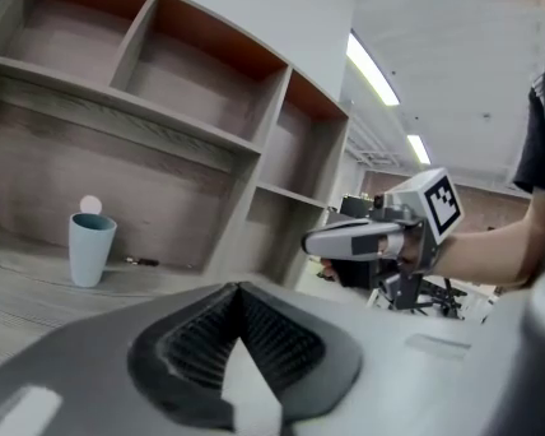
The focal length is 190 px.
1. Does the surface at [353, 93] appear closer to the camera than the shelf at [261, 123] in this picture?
no
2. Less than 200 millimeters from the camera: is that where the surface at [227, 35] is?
no
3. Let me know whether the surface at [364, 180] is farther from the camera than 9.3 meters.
no
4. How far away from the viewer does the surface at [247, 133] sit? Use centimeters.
43.4 centimeters
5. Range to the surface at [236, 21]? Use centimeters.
35.6 centimeters
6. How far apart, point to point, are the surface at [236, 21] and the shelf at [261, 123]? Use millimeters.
325 millimeters
